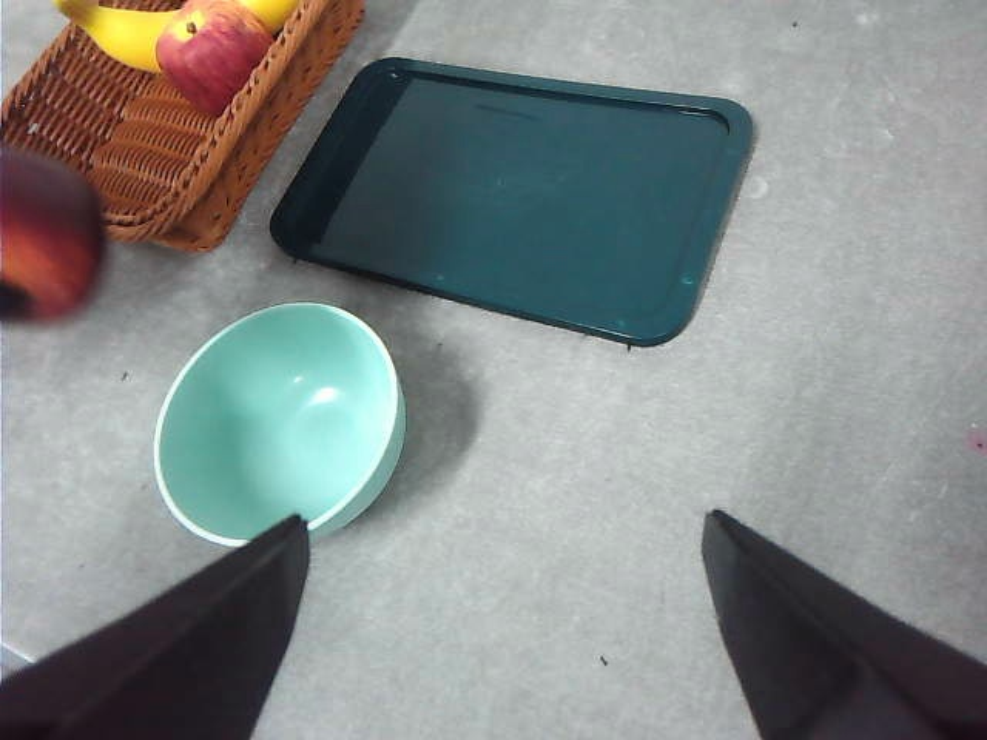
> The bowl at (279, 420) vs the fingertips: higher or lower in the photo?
Higher.
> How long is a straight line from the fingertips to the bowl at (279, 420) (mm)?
290
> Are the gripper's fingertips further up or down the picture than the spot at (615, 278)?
Down.
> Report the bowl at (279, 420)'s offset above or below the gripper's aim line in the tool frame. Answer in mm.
94 down
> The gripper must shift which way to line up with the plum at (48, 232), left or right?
left
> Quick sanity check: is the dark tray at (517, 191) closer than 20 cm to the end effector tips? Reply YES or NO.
NO.
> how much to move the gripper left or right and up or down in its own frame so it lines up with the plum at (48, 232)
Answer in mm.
148 left and 32 up
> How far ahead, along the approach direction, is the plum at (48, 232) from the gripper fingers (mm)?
121
